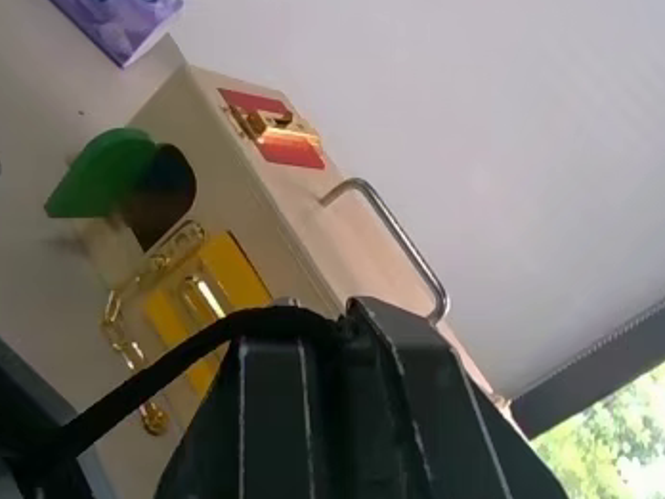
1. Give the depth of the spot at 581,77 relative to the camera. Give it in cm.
About 80.0cm.
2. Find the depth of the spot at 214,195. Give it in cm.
About 40.2cm.
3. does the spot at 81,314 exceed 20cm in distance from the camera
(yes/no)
Yes.
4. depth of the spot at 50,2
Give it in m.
About 0.621m.
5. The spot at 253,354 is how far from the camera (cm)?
About 7.8cm.
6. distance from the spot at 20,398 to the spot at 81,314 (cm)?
About 30.0cm.
